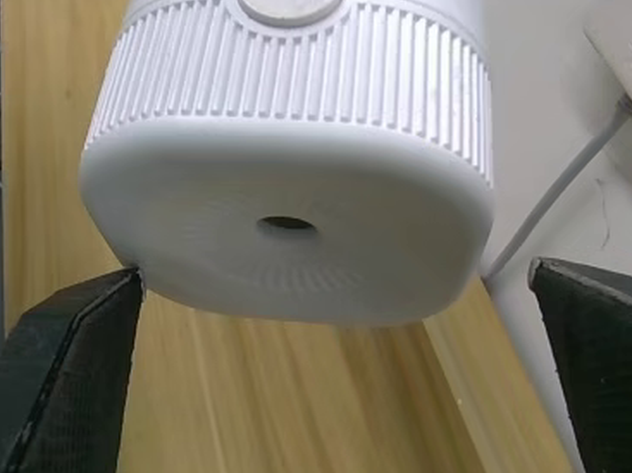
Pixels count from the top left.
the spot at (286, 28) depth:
86 mm
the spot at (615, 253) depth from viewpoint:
352 mm
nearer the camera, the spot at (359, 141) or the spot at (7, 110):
the spot at (359, 141)
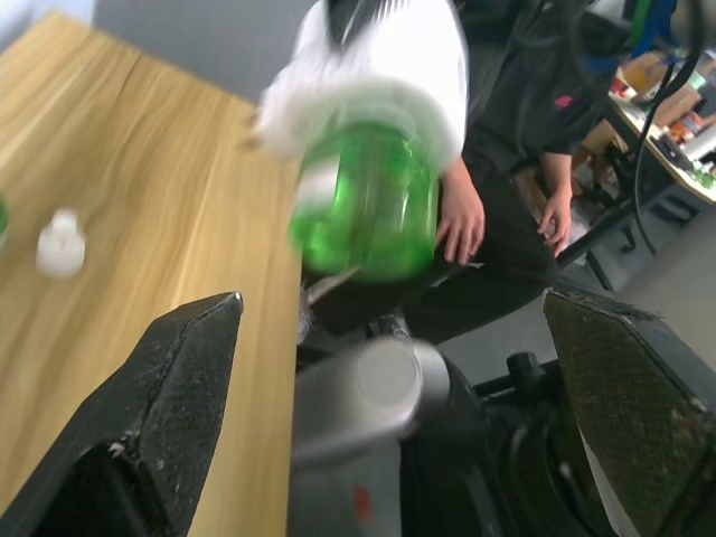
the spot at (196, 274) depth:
351 mm
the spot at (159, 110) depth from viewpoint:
441 mm
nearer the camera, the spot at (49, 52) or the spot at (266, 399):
the spot at (266, 399)
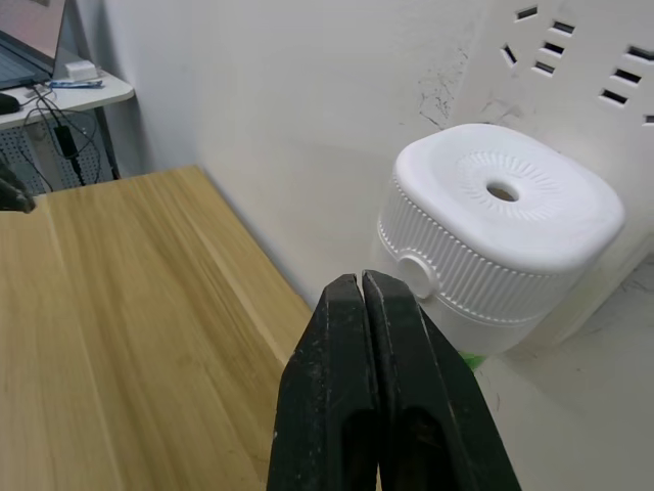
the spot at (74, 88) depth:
880 mm
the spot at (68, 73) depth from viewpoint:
903 mm
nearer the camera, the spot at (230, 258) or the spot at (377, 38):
the spot at (377, 38)
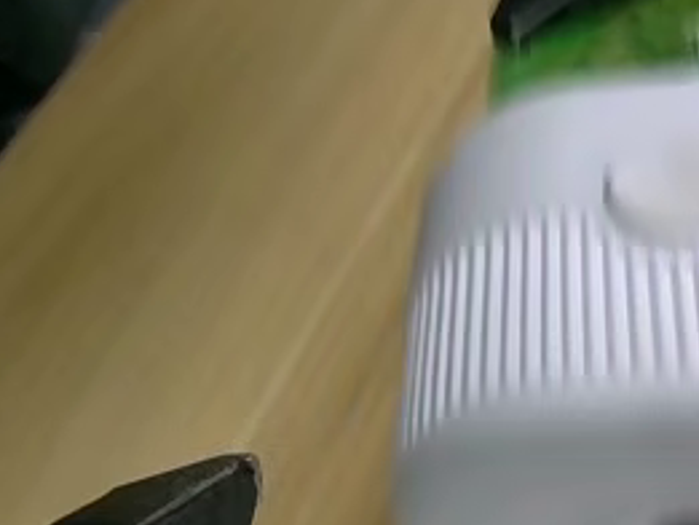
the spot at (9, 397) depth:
305 mm
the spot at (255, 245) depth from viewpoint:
338 mm
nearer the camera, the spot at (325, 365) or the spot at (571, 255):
the spot at (571, 255)
